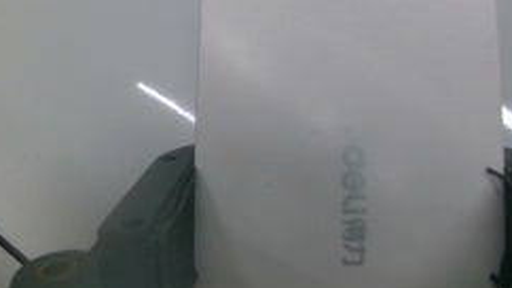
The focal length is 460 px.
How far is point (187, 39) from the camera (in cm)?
16.1
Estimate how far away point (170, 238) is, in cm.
7.3
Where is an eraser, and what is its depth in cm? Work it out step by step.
Location: (345, 106)
Endpoints: (197, 149), (502, 149)
Size in pixels = 502 − 197 = 305 px
True size ≈ 5.9 cm
Distance = focal length × true size ÷ size in pixels = 460 × 5.9 ÷ 305 = 8.9 cm
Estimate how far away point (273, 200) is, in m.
0.09
